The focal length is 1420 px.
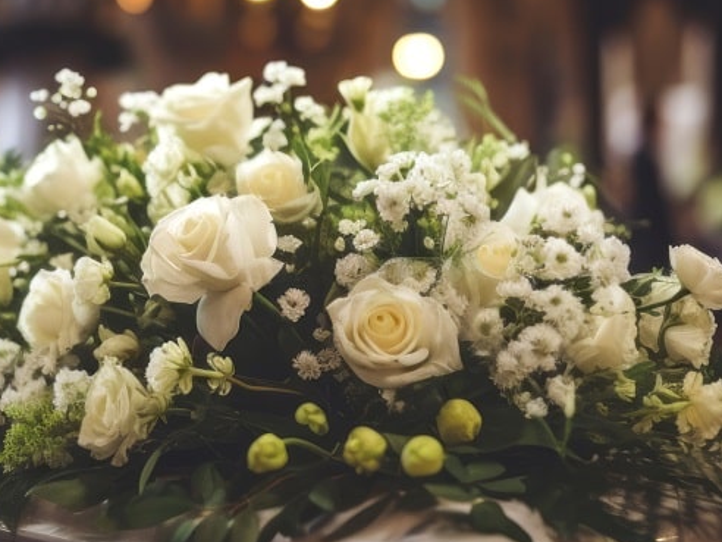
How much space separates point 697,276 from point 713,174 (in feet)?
49.0

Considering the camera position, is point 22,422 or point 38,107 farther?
point 38,107

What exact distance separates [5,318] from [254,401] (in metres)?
0.32

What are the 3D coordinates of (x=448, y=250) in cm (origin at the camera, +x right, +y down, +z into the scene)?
(8, -2, 127)

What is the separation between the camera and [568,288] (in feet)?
4.25

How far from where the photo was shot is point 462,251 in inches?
50.2

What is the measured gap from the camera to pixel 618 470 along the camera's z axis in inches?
49.4

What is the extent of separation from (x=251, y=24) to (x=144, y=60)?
330 cm

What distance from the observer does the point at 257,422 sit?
1.23m

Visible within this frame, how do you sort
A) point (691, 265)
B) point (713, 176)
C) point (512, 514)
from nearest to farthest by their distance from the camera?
1. point (512, 514)
2. point (691, 265)
3. point (713, 176)

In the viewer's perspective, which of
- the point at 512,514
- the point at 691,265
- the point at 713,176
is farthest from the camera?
the point at 713,176

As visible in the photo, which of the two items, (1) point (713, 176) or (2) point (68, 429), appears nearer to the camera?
(2) point (68, 429)

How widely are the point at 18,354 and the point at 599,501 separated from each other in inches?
22.4

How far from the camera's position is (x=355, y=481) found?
3.89ft

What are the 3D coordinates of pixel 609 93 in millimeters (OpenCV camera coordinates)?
(2996, -2153, 17462)

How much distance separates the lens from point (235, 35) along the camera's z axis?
15709 millimetres

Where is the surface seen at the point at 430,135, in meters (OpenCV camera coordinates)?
(0.07, -0.14, 1.48)

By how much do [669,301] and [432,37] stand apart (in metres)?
16.6

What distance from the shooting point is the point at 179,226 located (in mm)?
1202

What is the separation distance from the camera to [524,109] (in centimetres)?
1716

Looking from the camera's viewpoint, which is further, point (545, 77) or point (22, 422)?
point (545, 77)

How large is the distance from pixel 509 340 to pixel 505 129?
36 centimetres

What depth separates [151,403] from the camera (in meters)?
1.21
